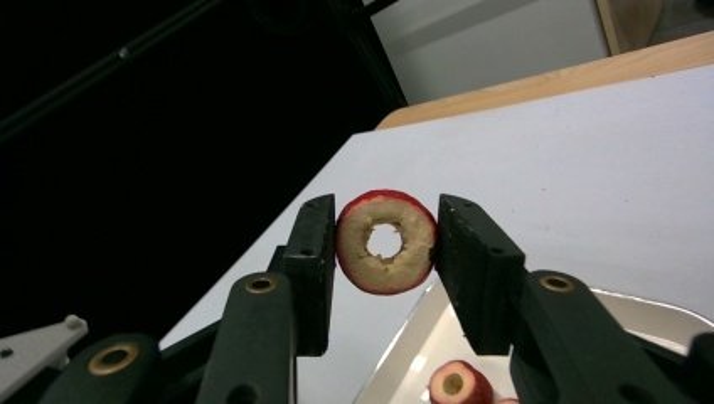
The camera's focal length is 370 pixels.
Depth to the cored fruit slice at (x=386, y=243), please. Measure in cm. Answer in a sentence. Seen from the camera, the cored fruit slice at (x=386, y=243) lies at a depth of 33.7 cm.
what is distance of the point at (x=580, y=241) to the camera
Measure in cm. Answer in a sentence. The point at (x=580, y=241) appears at a camera distance of 22.4 cm.
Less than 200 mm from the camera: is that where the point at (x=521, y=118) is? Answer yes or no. No
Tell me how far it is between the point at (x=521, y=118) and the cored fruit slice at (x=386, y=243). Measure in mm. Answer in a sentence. Going straight from the point at (x=521, y=118) to the cored fruit slice at (x=386, y=243) covers 183 mm.
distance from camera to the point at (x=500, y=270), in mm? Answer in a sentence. The estimated depth of the point at (x=500, y=270) from the camera is 71 mm.
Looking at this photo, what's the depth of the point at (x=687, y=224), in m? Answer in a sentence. The distance from the camera to the point at (x=687, y=224) is 0.195 m.
